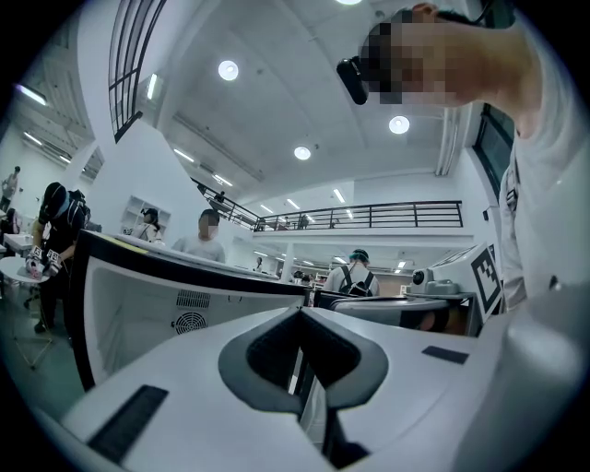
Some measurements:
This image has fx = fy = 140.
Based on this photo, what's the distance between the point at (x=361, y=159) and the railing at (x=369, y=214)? A straight line from the point at (x=361, y=159) to the railing at (x=369, y=214) would be 2.18 m long.
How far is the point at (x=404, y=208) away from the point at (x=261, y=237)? Between the point at (x=404, y=208) and the point at (x=261, y=237), the distance is 5.40 m.
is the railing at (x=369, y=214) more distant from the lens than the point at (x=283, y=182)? no
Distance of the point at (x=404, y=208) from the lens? The picture puts the point at (x=404, y=208) at a depth of 3.48 m.
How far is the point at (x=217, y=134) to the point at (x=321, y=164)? Taking depth into account, the point at (x=217, y=134) and the point at (x=321, y=164) are 4.42 m apart.
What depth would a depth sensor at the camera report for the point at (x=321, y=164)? The z-distance from the camera to the point at (x=321, y=164) is 5.24 m.
